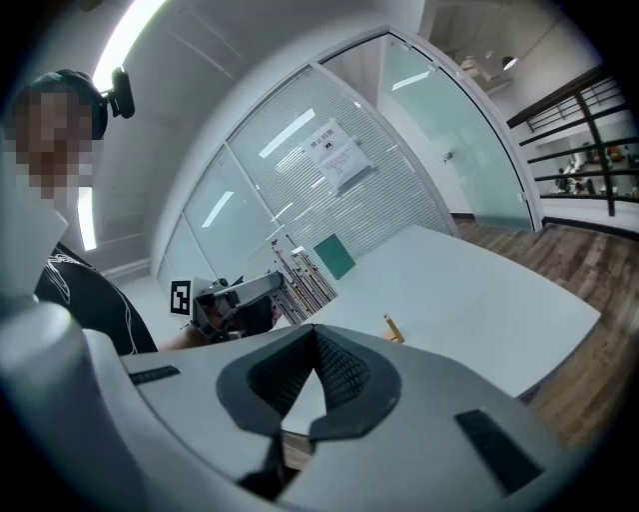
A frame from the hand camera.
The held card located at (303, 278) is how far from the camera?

~224 millimeters

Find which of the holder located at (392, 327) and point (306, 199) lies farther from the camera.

point (306, 199)

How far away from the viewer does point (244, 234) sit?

~1350 millimeters

